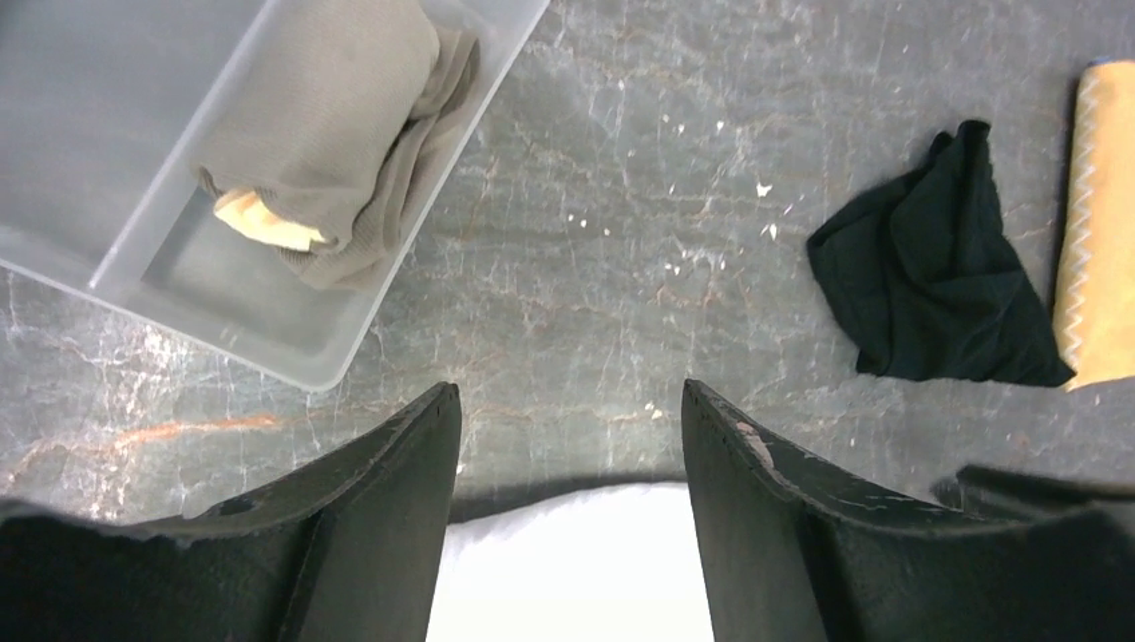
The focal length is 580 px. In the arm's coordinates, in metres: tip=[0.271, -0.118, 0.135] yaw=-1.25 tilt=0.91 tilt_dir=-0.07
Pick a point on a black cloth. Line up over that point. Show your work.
Black cloth: at (940, 310)
Spot straight below the gripper: (449, 349)
Gap right in the picture ≈ 0.303 m
Gap up in the picture ≈ 0.011 m
Picture right, in the arm's axes = (cos(yaw), sin(yaw)) = (cos(-1.25), sin(-1.25)) = (0.315, -0.949)
Picture up, in the arm's axes = (-sin(yaw), cos(yaw)) = (0.949, 0.315)
Move = gap right × picture right + gap up × picture up = 0.303 × (0.315, -0.949) + 0.011 × (0.949, 0.315) = (0.106, -0.284) m
Target = tip + move = (0.271, -0.118) + (0.106, -0.284) = (0.377, -0.402) m
Length of the move = √(0.106² + (-0.284)²) = 0.303 m
Already lined up (within 0.02 m)? 0.303 ≥ 0.02, so no
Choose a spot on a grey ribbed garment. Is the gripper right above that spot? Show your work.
Grey ribbed garment: at (360, 74)
Spot straight below the gripper: (449, 349)
Gap right in the picture ≈ -0.042 m
Gap up in the picture ≈ 0.095 m
Picture right, in the arm's axes = (cos(yaw), sin(yaw)) = (cos(-1.25), sin(-1.25)) = (0.315, -0.949)
Picture up, in the arm's axes = (-sin(yaw), cos(yaw)) = (0.949, 0.315)
Move = gap right × picture right + gap up × picture up = -0.042 × (0.315, -0.949) + 0.095 × (0.949, 0.315) = (0.077, 0.070) m
Target = tip + move = (0.271, -0.118) + (0.077, 0.070) = (0.348, -0.048) m
Length of the move = √(0.077² + 0.070²) = 0.104 m
Lined up (within 0.02 m)? 0.104 ≥ 0.02, so no
